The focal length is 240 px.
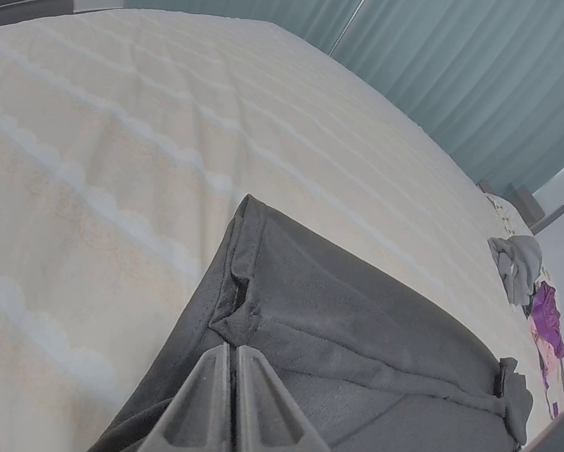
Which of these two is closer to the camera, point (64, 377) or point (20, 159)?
point (64, 377)

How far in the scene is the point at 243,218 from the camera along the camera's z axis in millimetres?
172

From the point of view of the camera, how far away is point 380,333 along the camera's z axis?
169mm

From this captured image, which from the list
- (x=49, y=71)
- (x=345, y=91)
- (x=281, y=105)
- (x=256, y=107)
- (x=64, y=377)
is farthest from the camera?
(x=345, y=91)

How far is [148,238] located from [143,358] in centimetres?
6.8

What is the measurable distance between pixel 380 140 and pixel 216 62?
1.180 feet

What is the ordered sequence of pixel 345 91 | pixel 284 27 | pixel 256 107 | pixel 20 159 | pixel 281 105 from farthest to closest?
1. pixel 284 27
2. pixel 345 91
3. pixel 281 105
4. pixel 256 107
5. pixel 20 159

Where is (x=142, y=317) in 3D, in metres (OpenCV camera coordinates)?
(-0.070, 0.048, 0.106)

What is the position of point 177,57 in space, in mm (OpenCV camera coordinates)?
(-140, -245, 284)

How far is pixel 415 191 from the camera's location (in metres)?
0.431

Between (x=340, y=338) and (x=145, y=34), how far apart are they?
483 mm

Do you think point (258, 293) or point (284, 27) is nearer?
point (258, 293)

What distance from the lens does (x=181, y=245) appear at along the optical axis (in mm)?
140

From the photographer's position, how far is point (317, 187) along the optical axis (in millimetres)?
257

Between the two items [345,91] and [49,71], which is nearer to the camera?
[49,71]

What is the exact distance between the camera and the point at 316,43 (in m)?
1.257

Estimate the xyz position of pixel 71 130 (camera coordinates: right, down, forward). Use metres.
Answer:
(-0.157, -0.075, 0.134)

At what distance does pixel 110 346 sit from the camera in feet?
0.295

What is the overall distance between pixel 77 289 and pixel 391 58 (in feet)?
5.436

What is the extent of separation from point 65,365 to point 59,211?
0.283ft

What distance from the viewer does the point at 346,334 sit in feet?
0.497

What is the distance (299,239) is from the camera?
0.578 feet

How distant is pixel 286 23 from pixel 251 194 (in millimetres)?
1555
